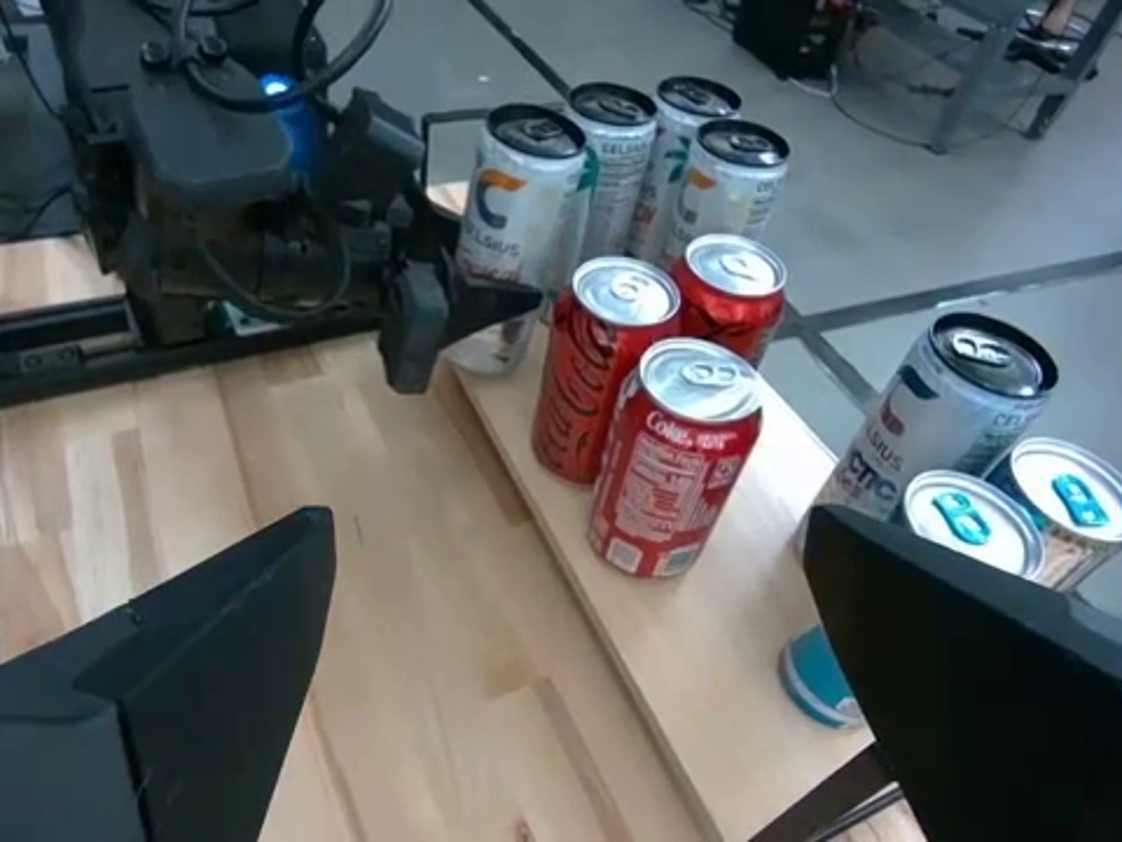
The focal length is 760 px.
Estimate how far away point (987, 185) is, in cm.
271.9
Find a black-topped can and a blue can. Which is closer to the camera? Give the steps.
Black-topped can: pixel (742, 153), depth: about 43.0 cm
Blue can: pixel (814, 681), depth: about 35.1 cm
Depths: 35.1 < 43.0
Closer: blue can
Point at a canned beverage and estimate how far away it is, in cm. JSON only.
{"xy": [1078, 501], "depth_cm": 29.8}
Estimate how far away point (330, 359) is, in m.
0.562
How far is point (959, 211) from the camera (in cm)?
257.7
